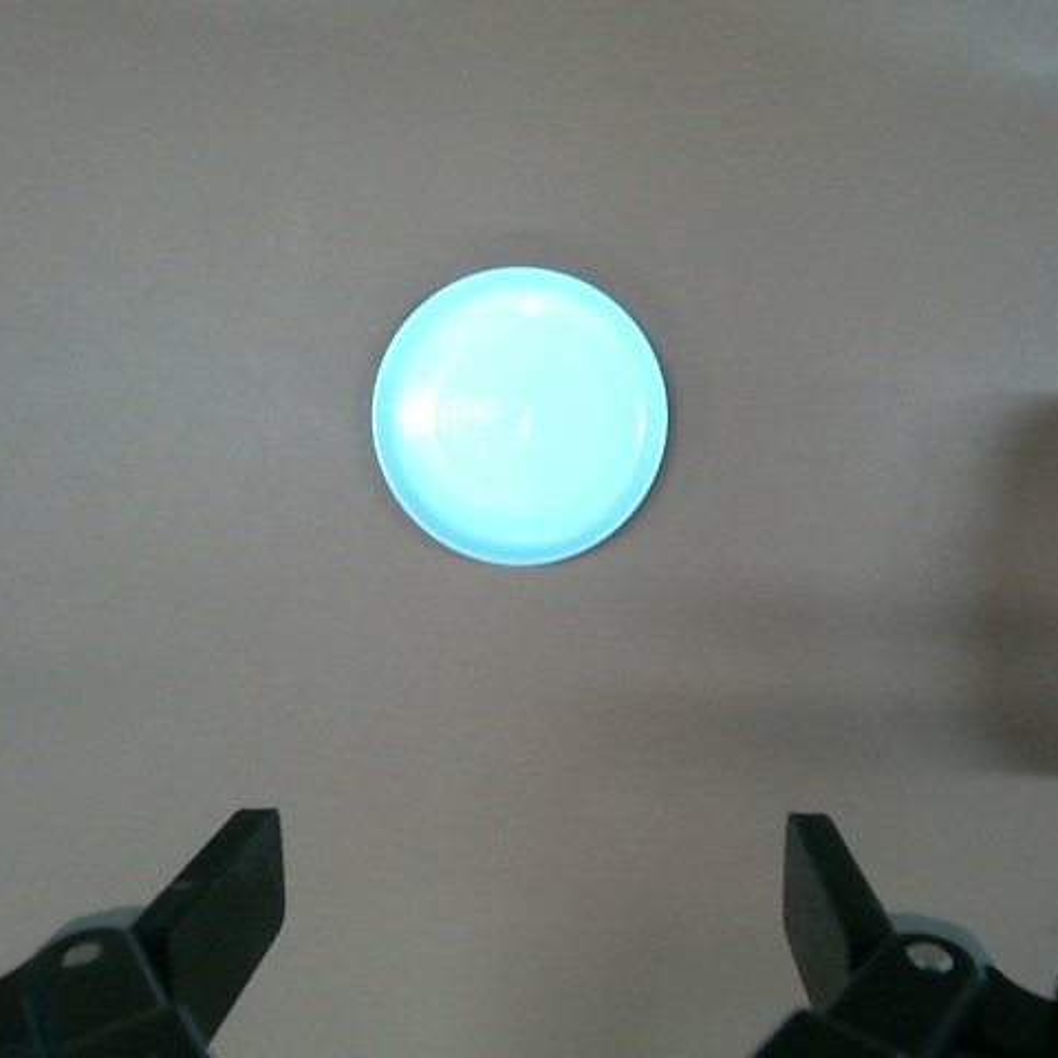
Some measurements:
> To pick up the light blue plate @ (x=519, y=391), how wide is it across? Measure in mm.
185 millimetres
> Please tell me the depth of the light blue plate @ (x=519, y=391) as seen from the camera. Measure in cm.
54 centimetres
